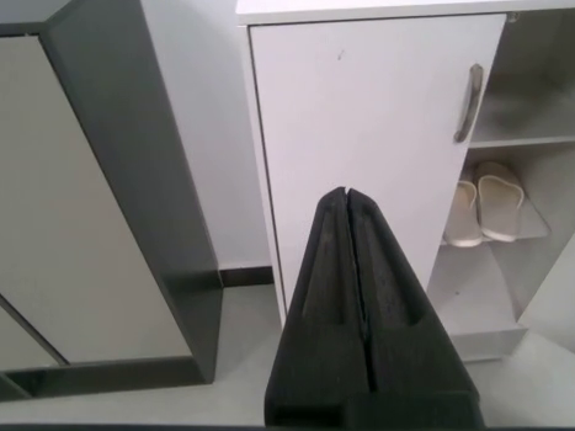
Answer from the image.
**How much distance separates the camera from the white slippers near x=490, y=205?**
737 mm.

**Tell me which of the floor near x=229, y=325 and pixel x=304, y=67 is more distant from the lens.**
The floor near x=229, y=325.

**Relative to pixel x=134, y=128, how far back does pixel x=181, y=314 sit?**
154 mm.

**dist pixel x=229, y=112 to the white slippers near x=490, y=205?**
512 mm.

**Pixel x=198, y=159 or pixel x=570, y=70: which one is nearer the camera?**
Pixel x=570, y=70.

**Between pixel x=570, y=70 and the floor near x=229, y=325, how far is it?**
885 mm.

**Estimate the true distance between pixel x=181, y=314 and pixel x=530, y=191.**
684 mm.

